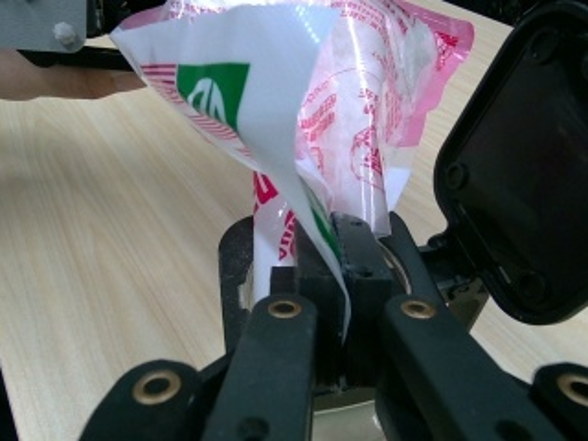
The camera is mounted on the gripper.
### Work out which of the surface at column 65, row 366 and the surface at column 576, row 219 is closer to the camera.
surface at column 576, row 219

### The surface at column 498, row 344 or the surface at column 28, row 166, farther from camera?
surface at column 28, row 166

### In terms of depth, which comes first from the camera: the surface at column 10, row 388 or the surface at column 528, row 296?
surface at column 528, row 296

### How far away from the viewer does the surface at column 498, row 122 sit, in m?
0.129

